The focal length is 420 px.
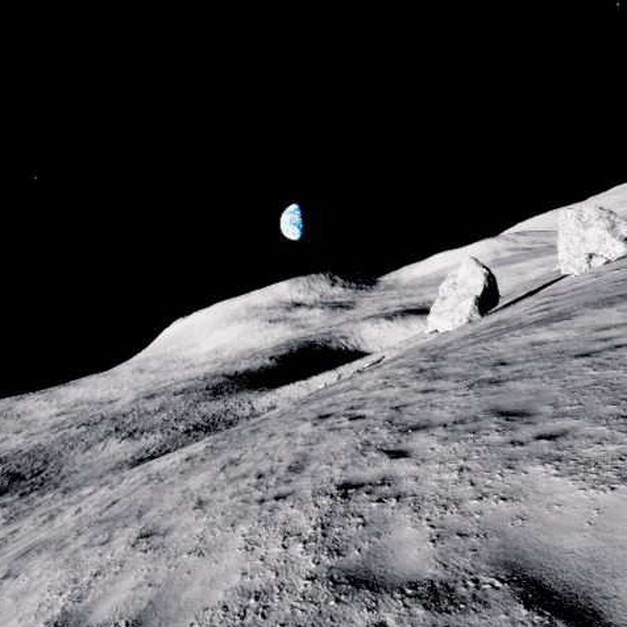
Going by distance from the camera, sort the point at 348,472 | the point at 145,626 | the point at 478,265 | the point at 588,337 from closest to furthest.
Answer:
1. the point at 145,626
2. the point at 348,472
3. the point at 588,337
4. the point at 478,265

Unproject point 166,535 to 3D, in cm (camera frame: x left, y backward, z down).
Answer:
(247, -736, 376)

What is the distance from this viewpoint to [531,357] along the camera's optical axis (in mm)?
10075

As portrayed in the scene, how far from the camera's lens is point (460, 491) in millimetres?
4959

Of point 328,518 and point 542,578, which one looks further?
point 328,518

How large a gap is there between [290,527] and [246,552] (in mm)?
610

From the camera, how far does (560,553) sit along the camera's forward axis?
136 inches

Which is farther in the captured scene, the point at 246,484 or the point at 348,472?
the point at 246,484

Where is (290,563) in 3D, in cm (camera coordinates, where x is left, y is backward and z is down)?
(25, -482, 277)

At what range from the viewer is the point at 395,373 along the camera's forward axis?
51.9ft

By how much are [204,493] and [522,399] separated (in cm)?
665

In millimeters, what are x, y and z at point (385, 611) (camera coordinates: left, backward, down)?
(-594, -3543, 2437)

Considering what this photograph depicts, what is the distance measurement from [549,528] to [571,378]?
4.51 meters

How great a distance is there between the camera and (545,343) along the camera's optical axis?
36.2 feet

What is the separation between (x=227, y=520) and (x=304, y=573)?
9.03 ft

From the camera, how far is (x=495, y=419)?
6822mm

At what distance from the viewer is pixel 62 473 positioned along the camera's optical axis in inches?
2594

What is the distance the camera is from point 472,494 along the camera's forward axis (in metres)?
4.81

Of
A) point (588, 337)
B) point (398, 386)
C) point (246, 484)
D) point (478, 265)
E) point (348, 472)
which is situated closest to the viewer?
point (348, 472)

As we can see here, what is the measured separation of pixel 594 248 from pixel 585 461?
123ft

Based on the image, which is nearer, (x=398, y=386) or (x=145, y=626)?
(x=145, y=626)

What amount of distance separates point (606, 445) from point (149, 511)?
356 inches

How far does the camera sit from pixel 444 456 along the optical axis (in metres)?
6.09
